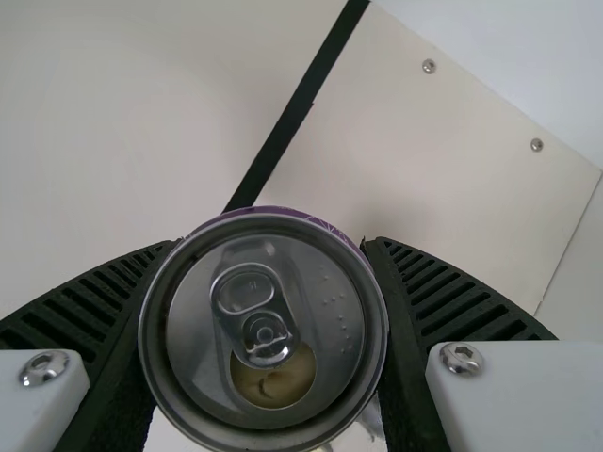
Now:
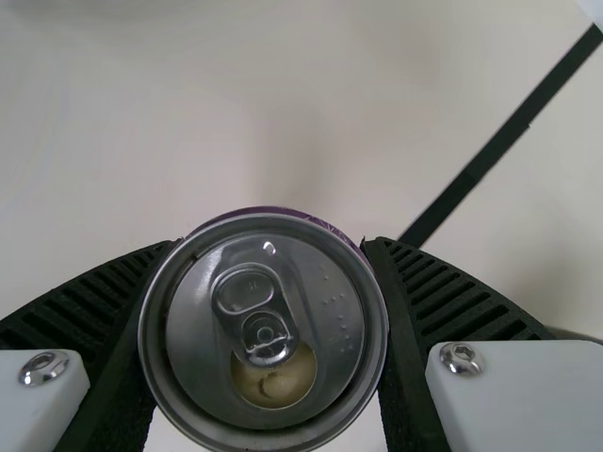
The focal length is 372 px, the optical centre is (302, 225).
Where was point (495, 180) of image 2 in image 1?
[288, 163]
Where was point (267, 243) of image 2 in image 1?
moved
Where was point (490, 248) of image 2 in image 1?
hidden
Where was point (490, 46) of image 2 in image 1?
[254, 32]
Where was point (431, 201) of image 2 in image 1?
[226, 199]
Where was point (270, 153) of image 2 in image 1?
[47, 192]
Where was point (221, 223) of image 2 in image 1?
moved
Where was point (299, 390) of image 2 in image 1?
moved
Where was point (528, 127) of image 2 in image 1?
[310, 104]
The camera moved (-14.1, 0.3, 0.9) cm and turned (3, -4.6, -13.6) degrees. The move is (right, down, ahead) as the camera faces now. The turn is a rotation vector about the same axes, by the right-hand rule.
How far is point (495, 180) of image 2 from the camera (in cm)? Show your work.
Same point in image 1: (288, 163)
Lens distortion: small
Corrected for the turn = (288, 163) rotated by (-3, 4.6, 13.6) degrees = (330, 185)
Parallax in x = 330 - 495 = -165 px
Pixels from centre = 330 - 302 = 28 px
Depth = (focal length * move right - pixels from centre * move ahead) / parallax = (372 * (-14.1) - 28 * 0.9) / (-165) = (-5245.2 - 25.2) / (-165) = -5270.4 / (-165) = 31.9 cm
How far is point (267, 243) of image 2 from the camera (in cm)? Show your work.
Same point in image 1: it moved, so can't triangulate
Depth by eye ≈ 8.7 cm
